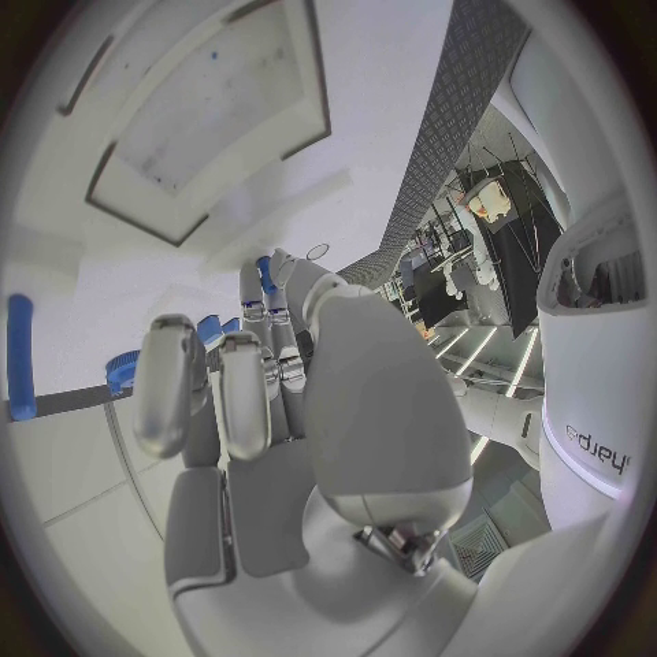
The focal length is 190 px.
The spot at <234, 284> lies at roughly 13.6 cm from the camera.
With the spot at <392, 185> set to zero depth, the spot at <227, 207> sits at -4.7 cm.
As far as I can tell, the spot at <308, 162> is 7.4 cm from the camera.
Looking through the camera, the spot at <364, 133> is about 7.2 cm away.
